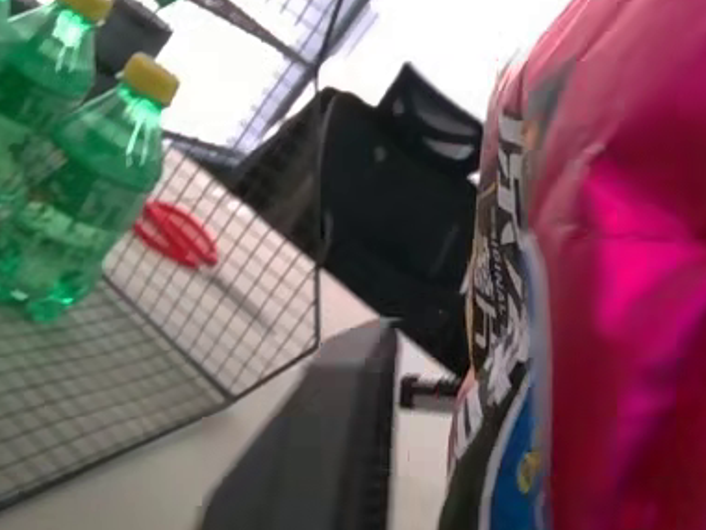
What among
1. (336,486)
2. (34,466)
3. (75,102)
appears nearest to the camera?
(336,486)

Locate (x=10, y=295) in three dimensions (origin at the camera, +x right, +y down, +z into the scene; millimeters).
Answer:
(-182, 17, 409)

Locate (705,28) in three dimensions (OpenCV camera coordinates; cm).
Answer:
(3.3, -2.2, 6.4)

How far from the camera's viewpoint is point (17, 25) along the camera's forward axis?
441 millimetres

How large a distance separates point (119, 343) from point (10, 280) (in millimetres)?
75

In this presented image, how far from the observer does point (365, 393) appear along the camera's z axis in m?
0.078

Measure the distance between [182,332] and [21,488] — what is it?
19.7 cm

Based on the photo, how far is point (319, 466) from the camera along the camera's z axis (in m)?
0.068

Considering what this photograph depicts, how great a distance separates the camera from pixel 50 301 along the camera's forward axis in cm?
41.8

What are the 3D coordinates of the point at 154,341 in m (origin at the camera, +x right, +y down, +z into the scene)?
(-0.125, 0.050, 0.481)

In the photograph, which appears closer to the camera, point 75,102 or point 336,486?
point 336,486

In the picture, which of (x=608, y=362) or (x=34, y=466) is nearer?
(x=608, y=362)

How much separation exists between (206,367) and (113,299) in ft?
0.245

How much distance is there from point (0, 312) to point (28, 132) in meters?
0.113

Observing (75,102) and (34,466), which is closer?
(34,466)

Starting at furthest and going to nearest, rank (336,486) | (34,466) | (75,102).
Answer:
1. (75,102)
2. (34,466)
3. (336,486)

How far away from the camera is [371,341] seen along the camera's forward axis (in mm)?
92

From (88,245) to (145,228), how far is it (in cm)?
20.1

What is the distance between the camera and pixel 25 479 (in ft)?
1.068

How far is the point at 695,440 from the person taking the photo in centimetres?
6.3

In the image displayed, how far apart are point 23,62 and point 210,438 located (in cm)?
24.2

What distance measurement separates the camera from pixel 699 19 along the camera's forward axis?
65mm

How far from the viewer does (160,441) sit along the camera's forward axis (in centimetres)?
40.3
